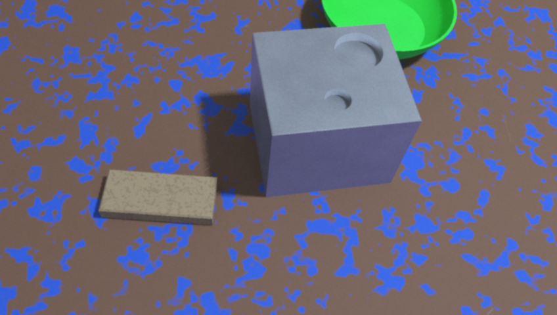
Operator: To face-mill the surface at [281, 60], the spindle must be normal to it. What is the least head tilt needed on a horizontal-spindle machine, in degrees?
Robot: about 90°
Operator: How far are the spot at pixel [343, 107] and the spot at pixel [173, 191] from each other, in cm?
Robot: about 8.9 centimetres
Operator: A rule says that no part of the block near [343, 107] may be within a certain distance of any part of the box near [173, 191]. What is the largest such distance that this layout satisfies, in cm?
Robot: about 2.3 centimetres
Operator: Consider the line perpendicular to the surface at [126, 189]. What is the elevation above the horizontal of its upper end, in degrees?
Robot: about 90°
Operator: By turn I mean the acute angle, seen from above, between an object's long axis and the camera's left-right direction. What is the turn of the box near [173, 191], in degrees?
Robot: about 3°
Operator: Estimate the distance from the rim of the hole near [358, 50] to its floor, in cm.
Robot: about 0.5 centimetres
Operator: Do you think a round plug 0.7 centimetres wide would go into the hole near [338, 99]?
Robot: yes
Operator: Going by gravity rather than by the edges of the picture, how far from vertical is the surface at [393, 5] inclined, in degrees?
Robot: about 90°
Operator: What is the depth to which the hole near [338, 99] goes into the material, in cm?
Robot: about 0.4 centimetres
